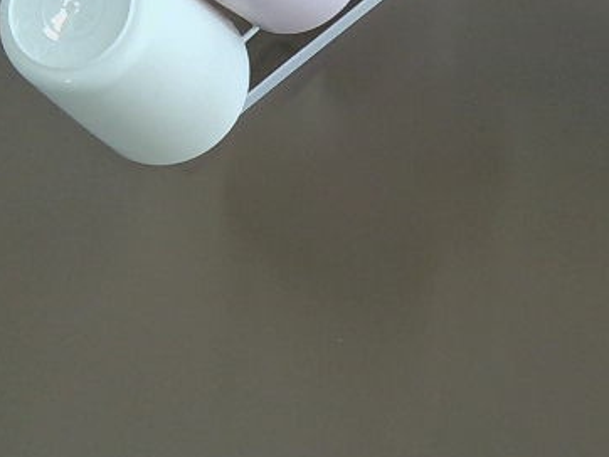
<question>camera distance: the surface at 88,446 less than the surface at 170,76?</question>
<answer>no</answer>
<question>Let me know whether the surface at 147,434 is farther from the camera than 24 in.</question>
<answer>no</answer>
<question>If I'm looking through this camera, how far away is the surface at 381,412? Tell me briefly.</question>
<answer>The surface at 381,412 appears at a camera distance of 15.4 in.</answer>
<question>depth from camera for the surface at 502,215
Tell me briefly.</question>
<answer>The distance from the camera to the surface at 502,215 is 15.3 in.</answer>
